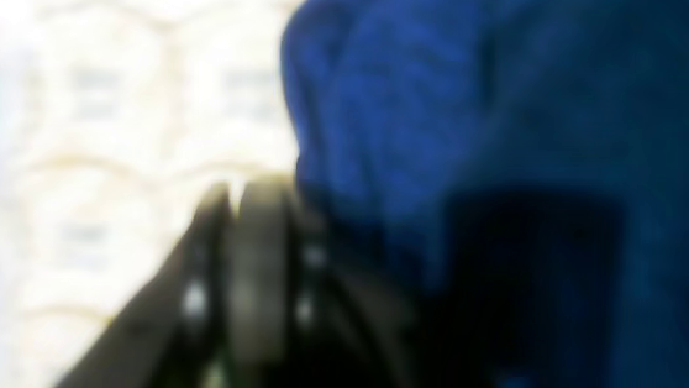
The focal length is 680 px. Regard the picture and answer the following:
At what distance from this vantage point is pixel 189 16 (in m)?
0.125

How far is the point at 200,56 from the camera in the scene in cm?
12.6

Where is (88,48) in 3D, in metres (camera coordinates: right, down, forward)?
(-0.048, -0.027, 0.126)

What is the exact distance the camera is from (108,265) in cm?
12.7

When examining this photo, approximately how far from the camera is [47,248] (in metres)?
0.127

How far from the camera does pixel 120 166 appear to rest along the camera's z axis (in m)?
0.126

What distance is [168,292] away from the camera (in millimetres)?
88

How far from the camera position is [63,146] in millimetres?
126

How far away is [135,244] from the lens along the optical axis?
127 mm

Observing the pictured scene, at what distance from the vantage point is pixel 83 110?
12.6cm

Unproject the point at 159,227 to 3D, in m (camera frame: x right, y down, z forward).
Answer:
(-0.035, 0.007, 0.126)

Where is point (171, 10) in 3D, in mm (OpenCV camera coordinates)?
(-32, -33, 126)
